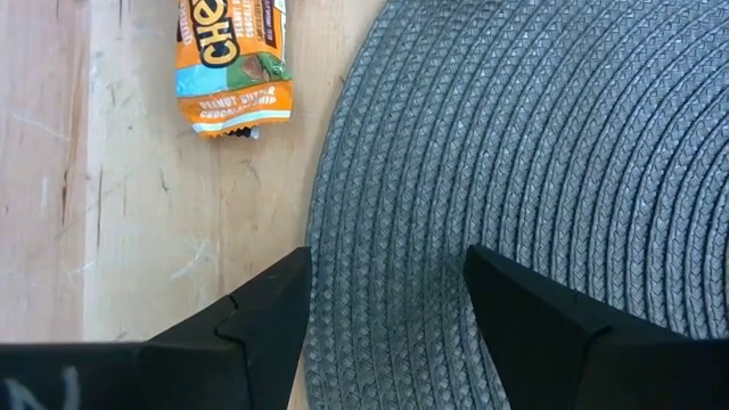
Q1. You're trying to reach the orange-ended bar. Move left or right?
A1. left

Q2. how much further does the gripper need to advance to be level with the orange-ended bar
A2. ~0.021 m

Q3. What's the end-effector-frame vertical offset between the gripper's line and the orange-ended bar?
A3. 0.054 m up

